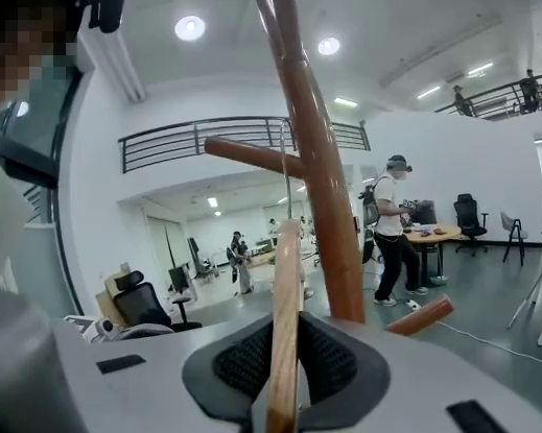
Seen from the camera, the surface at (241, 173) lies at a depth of 328cm.
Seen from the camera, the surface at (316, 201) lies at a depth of 13cm.
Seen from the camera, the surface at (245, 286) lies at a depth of 380cm.
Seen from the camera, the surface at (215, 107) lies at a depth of 336cm.
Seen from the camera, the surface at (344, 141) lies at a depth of 417cm.
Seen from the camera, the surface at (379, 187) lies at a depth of 149cm.
